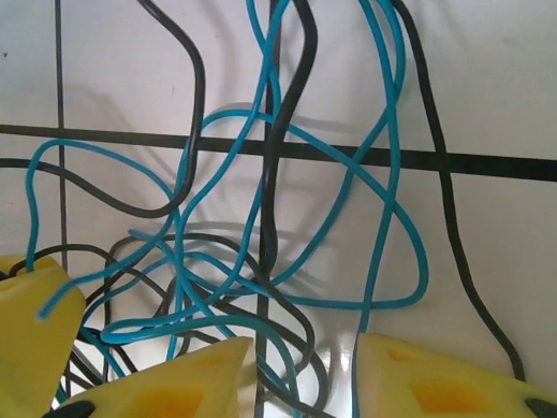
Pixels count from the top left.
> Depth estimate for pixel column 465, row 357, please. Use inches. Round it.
approximately 3in
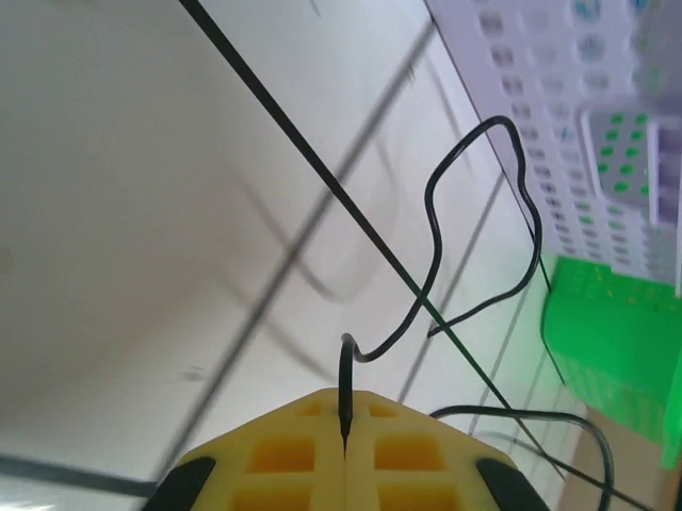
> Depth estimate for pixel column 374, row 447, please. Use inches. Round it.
approximately 3in
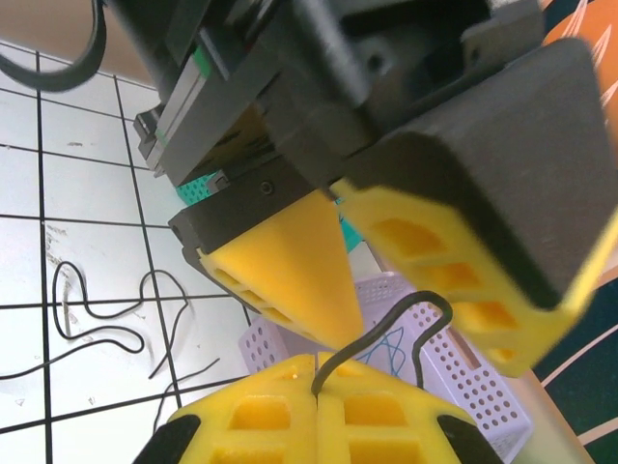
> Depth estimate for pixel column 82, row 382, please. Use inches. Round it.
approximately 12in
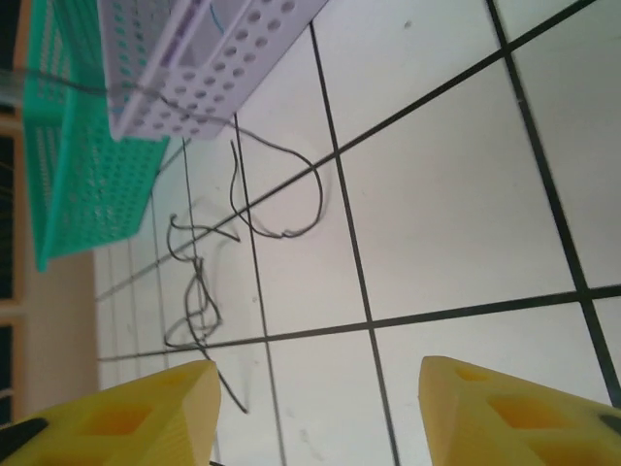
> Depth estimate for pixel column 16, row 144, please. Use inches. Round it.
approximately 28in
